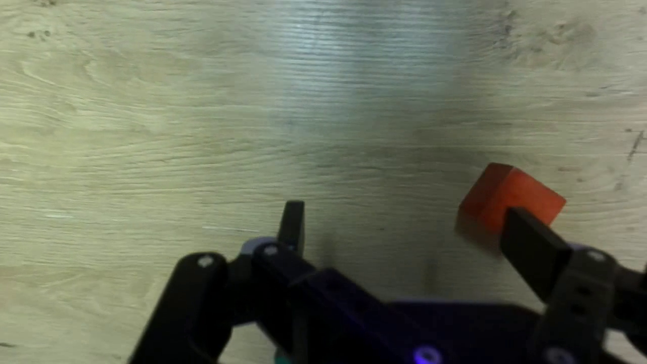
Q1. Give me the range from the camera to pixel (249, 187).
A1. 0.27 m

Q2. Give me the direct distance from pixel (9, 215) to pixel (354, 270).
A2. 0.27 m

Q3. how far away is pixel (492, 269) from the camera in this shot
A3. 0.26 m

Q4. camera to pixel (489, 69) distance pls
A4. 0.25 m

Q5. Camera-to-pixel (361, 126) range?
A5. 0.26 m

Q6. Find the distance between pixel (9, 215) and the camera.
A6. 0.28 m

